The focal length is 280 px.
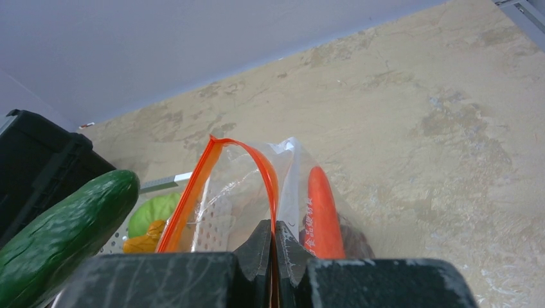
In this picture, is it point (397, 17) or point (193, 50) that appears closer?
point (397, 17)

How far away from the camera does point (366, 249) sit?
330mm

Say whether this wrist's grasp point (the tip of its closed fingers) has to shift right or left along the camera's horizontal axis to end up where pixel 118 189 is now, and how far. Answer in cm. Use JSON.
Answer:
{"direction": "left", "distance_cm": 9.8}

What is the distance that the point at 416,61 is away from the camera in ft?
1.57

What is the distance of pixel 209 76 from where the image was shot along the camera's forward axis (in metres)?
0.72

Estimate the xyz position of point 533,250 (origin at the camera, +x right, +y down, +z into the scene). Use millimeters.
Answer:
(250, 91, 270)

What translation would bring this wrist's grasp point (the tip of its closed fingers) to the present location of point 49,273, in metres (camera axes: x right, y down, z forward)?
(-0.119, 0.026, 0.001)

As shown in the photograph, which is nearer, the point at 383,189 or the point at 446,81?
the point at 383,189

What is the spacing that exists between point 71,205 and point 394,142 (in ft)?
1.24

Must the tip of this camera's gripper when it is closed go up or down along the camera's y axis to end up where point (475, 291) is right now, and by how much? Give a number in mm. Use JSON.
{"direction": "down", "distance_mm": 95}

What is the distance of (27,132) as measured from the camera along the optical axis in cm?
48.1

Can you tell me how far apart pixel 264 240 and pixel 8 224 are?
0.54 meters

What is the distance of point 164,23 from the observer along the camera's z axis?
615 millimetres

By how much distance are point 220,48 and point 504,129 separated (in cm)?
56.9

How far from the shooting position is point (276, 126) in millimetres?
520

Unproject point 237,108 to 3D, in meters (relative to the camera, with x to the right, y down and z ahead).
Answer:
(-0.086, -0.107, 0.601)

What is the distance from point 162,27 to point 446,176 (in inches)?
24.86

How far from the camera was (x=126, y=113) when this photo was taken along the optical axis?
2.645ft

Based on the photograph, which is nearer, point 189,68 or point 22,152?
point 22,152

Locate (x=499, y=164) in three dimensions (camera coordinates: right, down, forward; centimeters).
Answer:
(26.4, 0.8, 32.8)

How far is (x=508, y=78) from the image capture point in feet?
1.28

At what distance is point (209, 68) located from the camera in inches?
27.73

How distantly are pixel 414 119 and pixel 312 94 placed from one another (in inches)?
7.64

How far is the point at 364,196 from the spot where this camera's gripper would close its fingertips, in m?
0.26

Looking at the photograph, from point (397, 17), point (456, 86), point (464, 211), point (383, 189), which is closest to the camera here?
point (464, 211)

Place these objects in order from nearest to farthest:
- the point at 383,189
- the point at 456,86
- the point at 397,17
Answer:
1. the point at 383,189
2. the point at 456,86
3. the point at 397,17

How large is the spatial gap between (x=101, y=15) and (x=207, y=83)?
26.4cm
